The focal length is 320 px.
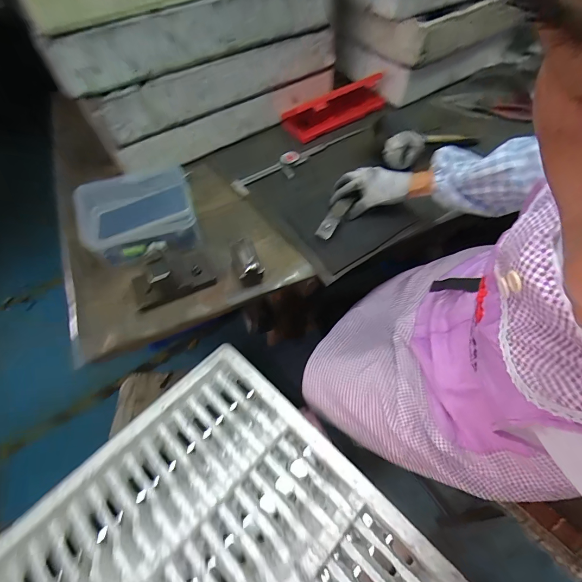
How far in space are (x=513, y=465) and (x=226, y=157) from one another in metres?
0.786

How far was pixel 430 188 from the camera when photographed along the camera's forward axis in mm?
544

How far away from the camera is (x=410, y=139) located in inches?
26.09

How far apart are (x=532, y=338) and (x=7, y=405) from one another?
4.870 ft

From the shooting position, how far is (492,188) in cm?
49.4

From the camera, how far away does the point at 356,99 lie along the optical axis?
2.593ft

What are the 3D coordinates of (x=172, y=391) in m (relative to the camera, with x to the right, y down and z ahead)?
(-0.221, 0.186, 0.603)

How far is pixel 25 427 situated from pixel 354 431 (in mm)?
1222

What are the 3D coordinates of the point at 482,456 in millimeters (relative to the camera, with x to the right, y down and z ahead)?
(257, 223, 436)

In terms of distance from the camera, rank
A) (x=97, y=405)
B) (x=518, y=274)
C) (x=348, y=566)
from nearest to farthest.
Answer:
(x=518, y=274) → (x=348, y=566) → (x=97, y=405)

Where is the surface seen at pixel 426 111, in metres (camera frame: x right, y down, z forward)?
(0.365, -0.484, 0.874)

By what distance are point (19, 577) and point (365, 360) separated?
62.3cm

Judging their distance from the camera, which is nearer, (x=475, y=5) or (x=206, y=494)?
(x=206, y=494)

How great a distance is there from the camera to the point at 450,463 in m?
0.462

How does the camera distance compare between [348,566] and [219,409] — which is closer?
[348,566]

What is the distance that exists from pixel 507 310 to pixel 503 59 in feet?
3.159

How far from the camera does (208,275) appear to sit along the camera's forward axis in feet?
1.798

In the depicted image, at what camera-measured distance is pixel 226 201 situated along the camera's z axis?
0.674 metres

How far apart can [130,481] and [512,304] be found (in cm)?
62.5

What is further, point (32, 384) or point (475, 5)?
point (32, 384)

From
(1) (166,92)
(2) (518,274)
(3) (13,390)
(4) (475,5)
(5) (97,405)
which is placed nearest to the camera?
(2) (518,274)

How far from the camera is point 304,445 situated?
57.9 centimetres

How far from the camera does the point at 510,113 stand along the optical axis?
2.832 feet
